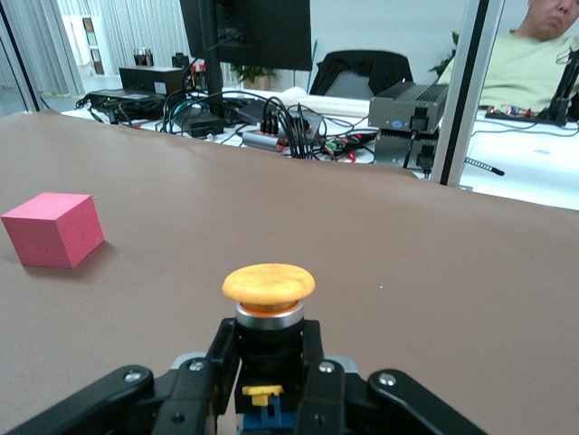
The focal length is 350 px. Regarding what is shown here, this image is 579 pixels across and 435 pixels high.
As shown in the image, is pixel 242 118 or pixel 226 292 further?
pixel 242 118

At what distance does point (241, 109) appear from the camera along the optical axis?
3.161ft

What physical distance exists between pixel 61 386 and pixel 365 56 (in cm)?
204.2

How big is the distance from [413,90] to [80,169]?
66.1 cm

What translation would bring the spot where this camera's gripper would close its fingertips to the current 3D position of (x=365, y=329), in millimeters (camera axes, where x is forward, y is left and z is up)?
(129, -71, -28)

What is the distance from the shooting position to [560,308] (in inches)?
12.38

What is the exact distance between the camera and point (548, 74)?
1334mm

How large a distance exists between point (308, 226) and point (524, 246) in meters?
0.254

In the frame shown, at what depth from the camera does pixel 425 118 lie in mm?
602

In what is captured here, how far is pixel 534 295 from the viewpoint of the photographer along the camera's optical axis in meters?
0.329

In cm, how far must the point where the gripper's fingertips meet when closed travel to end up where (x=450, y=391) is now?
15.4

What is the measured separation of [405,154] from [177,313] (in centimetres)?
49.5

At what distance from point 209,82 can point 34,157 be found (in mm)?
478

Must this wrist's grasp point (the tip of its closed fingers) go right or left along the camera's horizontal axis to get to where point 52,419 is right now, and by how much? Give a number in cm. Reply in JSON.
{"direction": "left", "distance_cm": 5.2}

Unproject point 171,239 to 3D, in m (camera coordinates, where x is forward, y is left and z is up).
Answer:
(0.416, 0.144, -0.022)

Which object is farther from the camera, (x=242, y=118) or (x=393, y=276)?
(x=242, y=118)

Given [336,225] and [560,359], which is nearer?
[560,359]

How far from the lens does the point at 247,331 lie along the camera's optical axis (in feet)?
0.444

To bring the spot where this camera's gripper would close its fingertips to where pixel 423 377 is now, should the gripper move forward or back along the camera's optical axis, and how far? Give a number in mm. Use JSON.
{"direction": "forward", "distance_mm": 88}

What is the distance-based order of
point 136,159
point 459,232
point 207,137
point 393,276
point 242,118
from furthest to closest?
point 242,118
point 207,137
point 136,159
point 459,232
point 393,276

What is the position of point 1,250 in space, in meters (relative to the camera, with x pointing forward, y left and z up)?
(0.395, 0.330, -0.033)

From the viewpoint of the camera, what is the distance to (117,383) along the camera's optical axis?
0.347 ft

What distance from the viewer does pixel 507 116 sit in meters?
1.009

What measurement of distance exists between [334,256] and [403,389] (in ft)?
0.929

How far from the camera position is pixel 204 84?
3.754 ft

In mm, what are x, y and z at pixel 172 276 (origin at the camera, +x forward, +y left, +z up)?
(355, 122, -56)

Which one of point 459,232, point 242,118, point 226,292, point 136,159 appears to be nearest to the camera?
point 226,292
